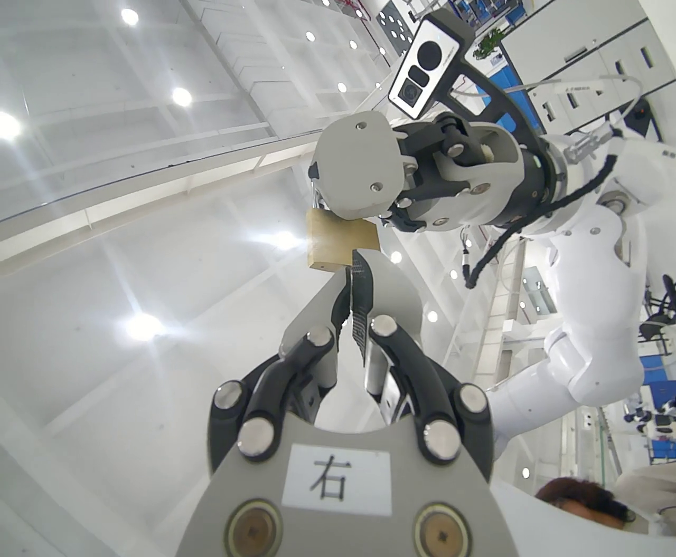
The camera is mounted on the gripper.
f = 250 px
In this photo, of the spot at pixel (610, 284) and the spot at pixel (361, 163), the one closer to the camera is the spot at pixel (361, 163).
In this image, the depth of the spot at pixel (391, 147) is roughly 133mm.
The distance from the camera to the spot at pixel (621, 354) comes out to 313mm.
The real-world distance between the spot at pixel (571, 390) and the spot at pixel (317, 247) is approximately 444mm.
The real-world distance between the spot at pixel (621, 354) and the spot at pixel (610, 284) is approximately 120mm.
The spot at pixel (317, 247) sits 155mm from the camera.
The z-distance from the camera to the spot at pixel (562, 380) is 373mm.
